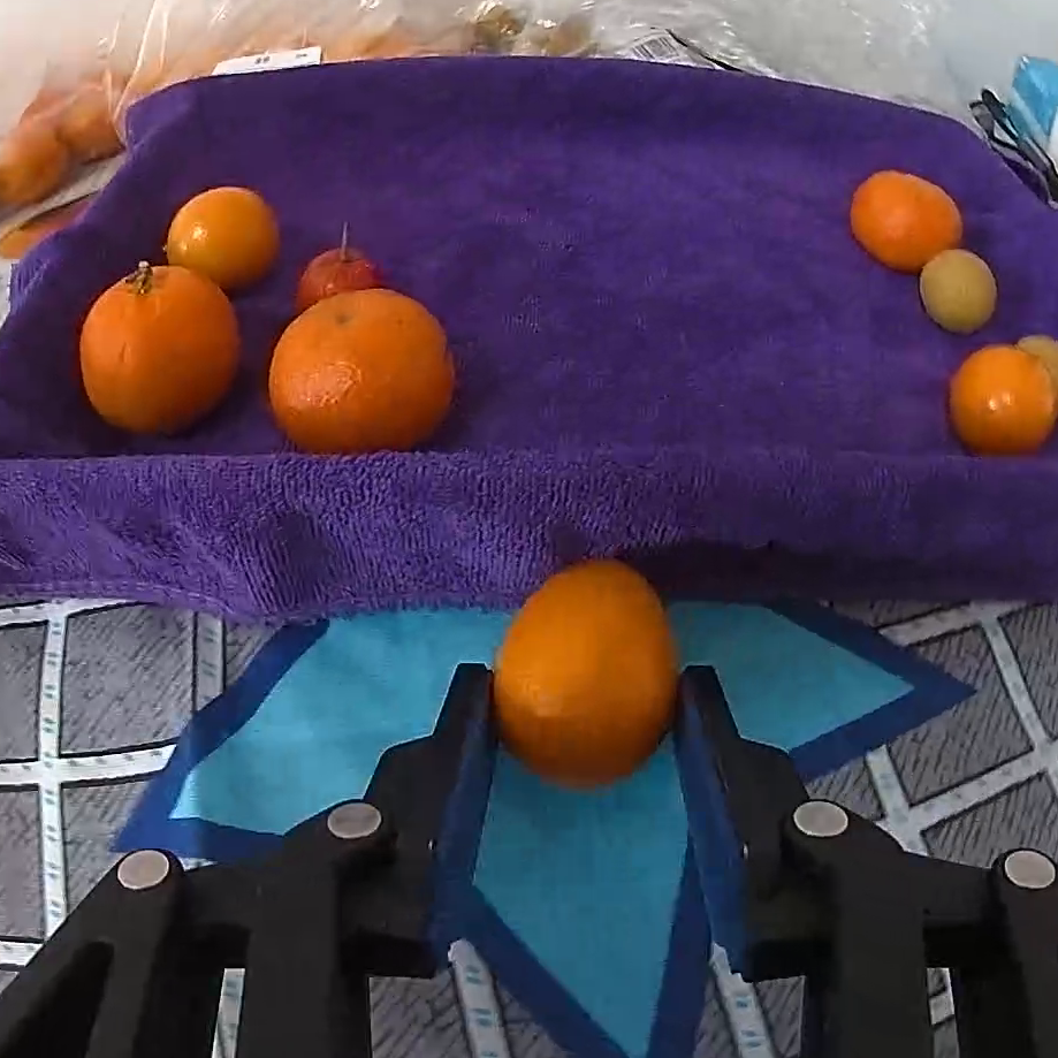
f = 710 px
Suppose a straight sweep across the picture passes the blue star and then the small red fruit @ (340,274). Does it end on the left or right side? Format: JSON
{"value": "left"}

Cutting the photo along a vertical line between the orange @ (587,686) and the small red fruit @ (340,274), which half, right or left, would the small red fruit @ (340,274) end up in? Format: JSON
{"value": "left"}

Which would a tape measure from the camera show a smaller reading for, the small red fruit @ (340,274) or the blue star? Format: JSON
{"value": "the blue star"}

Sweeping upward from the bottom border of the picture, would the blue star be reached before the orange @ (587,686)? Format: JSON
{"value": "yes"}

